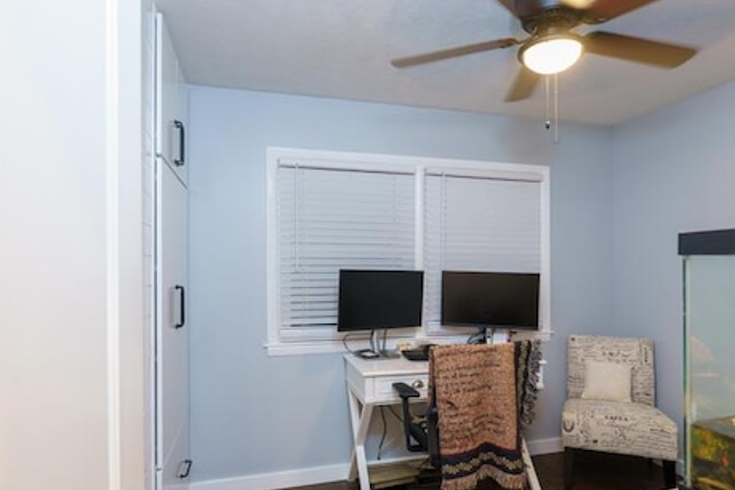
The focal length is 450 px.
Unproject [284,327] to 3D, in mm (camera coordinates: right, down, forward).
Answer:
(-520, 529, 2868)

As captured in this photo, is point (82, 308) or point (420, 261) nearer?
point (82, 308)

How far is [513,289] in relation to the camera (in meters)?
2.94

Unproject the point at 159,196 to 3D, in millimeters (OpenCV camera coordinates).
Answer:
(-849, -195, 1922)

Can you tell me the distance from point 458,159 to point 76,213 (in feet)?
9.23

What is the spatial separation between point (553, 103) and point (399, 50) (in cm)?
129

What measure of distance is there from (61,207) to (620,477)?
134 inches

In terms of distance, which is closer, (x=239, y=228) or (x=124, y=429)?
(x=124, y=429)

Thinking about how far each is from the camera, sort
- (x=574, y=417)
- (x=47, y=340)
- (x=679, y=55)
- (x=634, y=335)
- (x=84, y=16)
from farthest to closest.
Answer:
(x=634, y=335)
(x=574, y=417)
(x=679, y=55)
(x=84, y=16)
(x=47, y=340)

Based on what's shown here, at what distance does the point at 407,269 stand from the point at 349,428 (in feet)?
3.65

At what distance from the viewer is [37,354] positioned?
0.54m

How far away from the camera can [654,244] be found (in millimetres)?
3081

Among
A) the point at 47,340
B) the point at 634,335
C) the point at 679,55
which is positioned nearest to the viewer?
the point at 47,340

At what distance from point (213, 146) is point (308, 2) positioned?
1188 mm

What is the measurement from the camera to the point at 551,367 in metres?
3.26

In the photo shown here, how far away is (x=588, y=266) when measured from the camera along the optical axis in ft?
11.1

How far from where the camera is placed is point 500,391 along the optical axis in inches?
82.7

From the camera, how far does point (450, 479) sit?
2.03 metres

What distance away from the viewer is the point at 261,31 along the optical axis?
2186 millimetres

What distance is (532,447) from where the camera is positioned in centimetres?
318

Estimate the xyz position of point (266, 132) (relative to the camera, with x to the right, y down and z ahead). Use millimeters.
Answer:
(-622, -699, 2901)

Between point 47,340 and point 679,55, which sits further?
point 679,55

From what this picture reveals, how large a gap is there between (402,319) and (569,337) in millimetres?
1355
